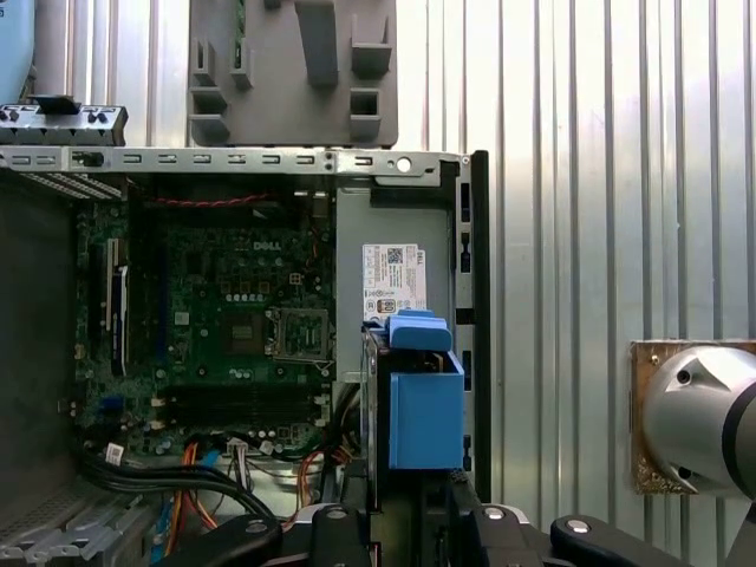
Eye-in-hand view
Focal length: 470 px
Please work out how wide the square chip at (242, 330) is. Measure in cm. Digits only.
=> 4.1
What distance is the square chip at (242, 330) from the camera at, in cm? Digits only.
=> 44.7
